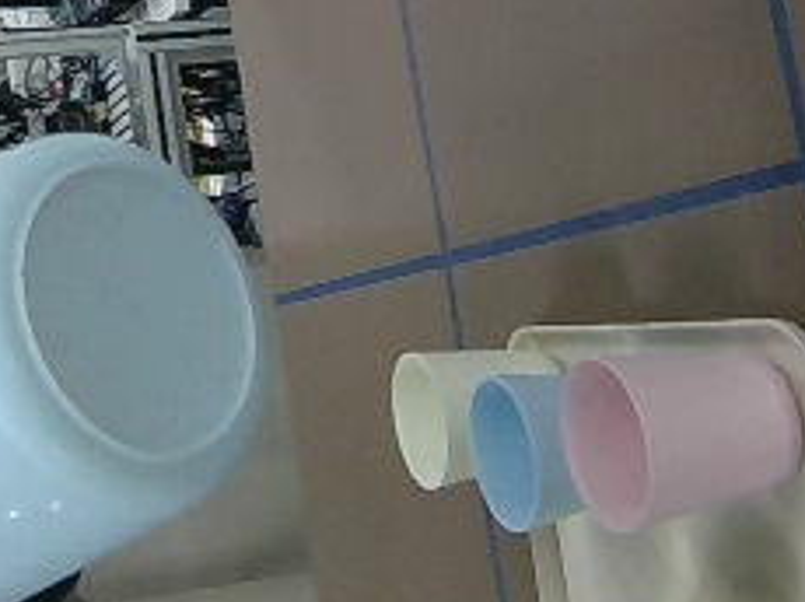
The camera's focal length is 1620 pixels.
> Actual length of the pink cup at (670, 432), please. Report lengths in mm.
103 millimeters
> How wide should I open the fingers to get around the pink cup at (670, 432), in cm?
6 centimeters
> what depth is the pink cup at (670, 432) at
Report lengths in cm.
67 centimeters
